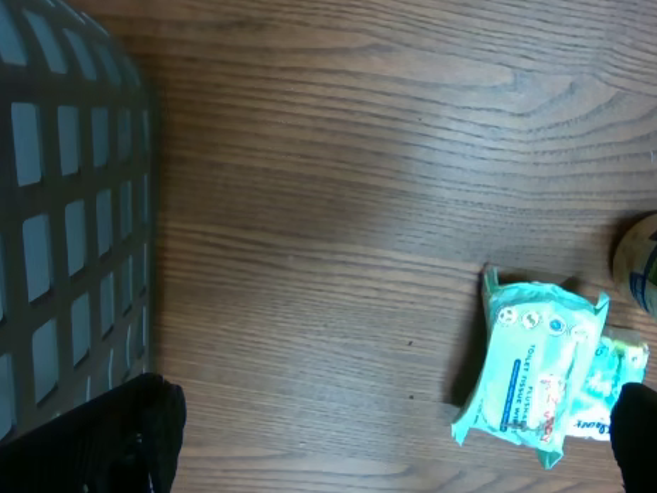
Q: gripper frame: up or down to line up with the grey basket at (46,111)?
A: up
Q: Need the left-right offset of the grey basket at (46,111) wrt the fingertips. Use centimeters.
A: 10.5 left
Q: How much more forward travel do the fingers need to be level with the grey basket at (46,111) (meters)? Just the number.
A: 0.071
